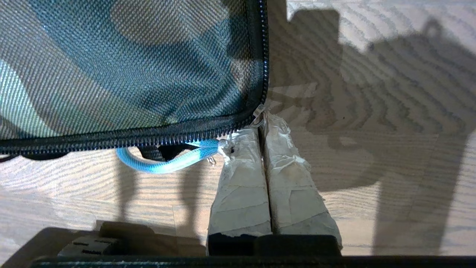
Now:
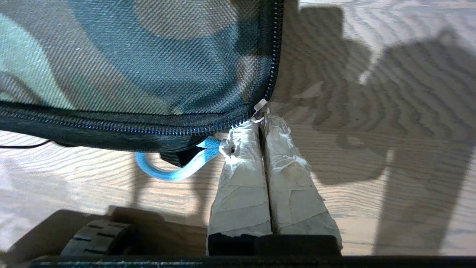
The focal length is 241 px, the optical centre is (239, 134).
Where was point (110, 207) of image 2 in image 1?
[97, 222]
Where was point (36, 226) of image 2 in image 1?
[23, 246]
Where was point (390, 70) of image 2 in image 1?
[373, 65]
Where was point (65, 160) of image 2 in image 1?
[47, 176]
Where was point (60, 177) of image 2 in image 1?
[44, 194]
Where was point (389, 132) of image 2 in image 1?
[378, 129]
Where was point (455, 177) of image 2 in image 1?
[450, 172]
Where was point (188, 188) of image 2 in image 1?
[176, 198]
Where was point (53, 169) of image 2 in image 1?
[36, 186]
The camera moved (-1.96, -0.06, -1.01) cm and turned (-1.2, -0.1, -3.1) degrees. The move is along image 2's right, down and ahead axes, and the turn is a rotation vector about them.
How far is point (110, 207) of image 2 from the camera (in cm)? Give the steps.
In image 1: (97, 222)
Lens distortion: small
With the camera's turn undone = (97, 222) rotated by (1.2, 0.1, 3.1) degrees = (94, 209)
Shift in x = 94 - 110 = -16 px
Pixels from centre = 94 - 239 = -145 px
Depth = (focal length · move right - pixels from centre · move ahead) / shift = (241 · (-1.96) - (-145) · (-1.01)) / (-16) = (-472.36 - 146.45) / (-16) = -618.81 / (-16) = 38.7 cm
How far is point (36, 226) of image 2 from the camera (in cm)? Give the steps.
In image 1: (23, 246)
Lens distortion: small
With the camera's turn undone = (23, 246) rotated by (1.2, 0.1, 3.1) degrees = (20, 228)
Shift in x = 20 - 36 = -16 px
Pixels from centre = 20 - 239 = -219 px
Depth = (focal length · move right - pixels from centre · move ahead) / shift = (241 · (-1.96) - (-219) · (-1.01)) / (-16) = (-472.36 - 221.19) / (-16) = -693.55 / (-16) = 43.3 cm
